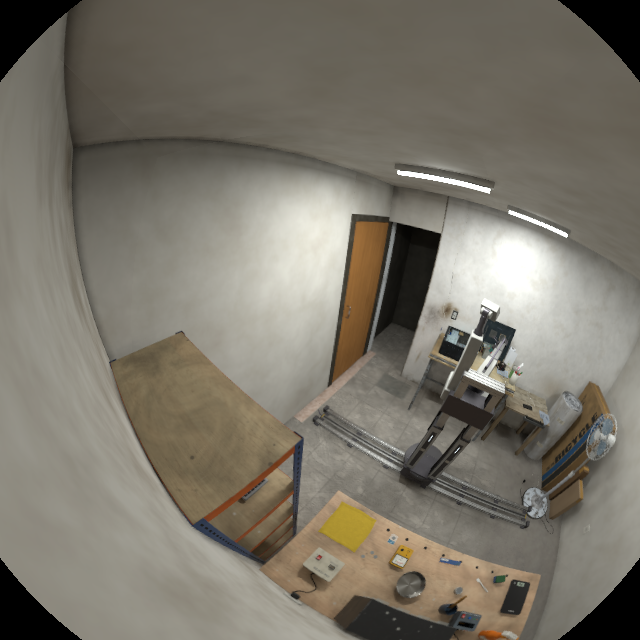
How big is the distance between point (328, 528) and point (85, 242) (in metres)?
1.679

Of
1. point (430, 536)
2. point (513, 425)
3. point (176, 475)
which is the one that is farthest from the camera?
point (513, 425)

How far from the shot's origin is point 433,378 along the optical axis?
2990 mm

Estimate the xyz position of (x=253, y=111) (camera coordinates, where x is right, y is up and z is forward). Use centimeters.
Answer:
(-20.9, 65.6, 53.4)

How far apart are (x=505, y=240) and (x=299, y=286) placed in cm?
218.7

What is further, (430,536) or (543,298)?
(543,298)

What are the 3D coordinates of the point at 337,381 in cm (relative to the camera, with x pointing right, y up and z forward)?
(23.4, -82.2, 313.5)

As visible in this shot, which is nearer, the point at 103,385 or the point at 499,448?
the point at 103,385

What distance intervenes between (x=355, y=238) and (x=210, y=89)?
1986 millimetres

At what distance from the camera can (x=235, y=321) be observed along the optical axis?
1435mm

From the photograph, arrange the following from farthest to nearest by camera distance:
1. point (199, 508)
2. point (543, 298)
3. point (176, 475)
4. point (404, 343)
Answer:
point (404, 343) > point (543, 298) > point (176, 475) > point (199, 508)

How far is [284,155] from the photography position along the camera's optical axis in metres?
1.205

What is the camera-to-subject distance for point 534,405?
1.907 m

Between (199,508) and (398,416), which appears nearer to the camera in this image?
(199,508)

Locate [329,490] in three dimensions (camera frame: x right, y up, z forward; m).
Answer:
(0.086, -1.545, 1.799)

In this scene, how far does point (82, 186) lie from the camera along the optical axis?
483 millimetres

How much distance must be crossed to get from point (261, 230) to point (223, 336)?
2.236ft

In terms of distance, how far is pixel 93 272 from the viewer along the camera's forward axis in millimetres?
661

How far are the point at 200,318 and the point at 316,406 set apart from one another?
1.924m

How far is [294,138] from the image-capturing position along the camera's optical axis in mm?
889

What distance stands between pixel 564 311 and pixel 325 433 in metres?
3.005

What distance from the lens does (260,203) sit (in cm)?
123.9

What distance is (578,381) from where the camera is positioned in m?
1.618
